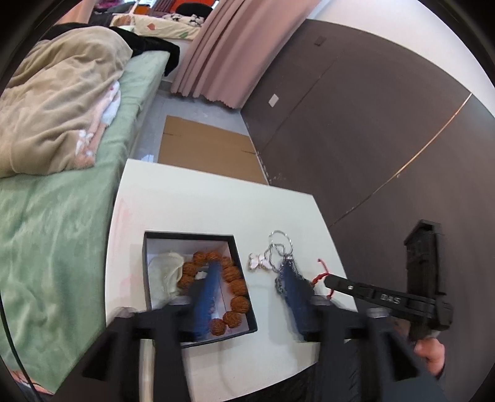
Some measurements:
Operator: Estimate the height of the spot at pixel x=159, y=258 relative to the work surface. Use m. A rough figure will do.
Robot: 0.02 m
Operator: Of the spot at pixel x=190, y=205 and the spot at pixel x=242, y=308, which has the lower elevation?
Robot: the spot at pixel x=190, y=205
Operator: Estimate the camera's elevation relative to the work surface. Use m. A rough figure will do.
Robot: 0.23 m
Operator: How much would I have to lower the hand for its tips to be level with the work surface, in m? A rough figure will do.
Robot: 0.12 m
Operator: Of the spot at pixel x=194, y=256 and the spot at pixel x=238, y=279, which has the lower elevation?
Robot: the spot at pixel x=194, y=256
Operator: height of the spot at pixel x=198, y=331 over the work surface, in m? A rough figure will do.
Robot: 0.15 m
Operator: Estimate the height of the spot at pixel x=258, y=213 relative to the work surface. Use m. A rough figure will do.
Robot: 0.00 m
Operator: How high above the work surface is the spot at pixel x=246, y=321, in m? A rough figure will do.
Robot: 0.04 m
